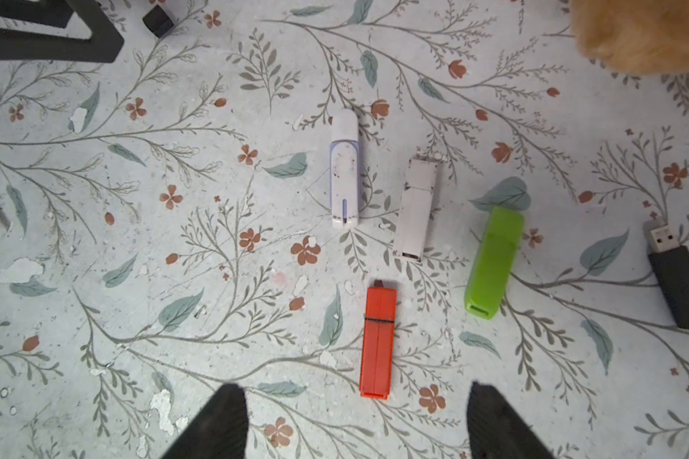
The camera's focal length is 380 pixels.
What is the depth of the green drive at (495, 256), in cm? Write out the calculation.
Physical size ≈ 5.8 cm
Edge pixels: (477, 316), (510, 210)
Size in pixels = √((510 − 477)² + (316 − 210)²) = 111 px
Distance from the camera = focal length × physical size / size in pixels = 380 × 5.8 / 111 = 19.9 cm
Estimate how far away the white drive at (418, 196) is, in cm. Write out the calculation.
Physical size ≈ 5.4 cm
Edge pixels: (407, 257), (425, 160)
Size in pixels = √((425 − 407)² + (257 − 160)²) = 99 px
Distance from the camera = focal length × physical size / size in pixels = 380 × 5.4 / 99 = 20.7 cm
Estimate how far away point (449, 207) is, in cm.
22.7
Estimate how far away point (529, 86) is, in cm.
23.4
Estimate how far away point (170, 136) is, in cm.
24.9
